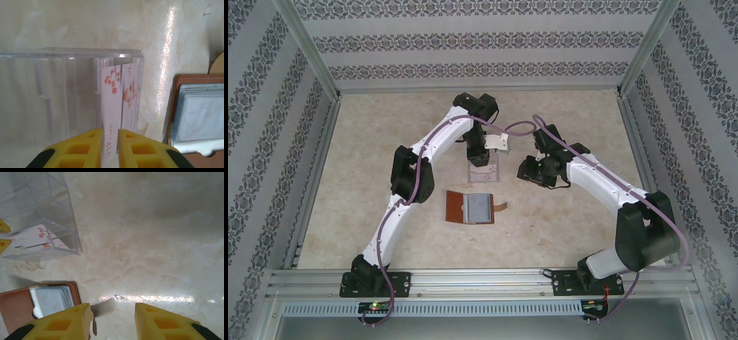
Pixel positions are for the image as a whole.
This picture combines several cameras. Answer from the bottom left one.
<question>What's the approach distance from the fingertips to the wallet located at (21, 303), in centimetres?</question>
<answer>Still 12.2 cm.</answer>
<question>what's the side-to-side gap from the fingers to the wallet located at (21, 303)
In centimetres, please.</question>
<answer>Just about 16.8 cm to the left.</answer>
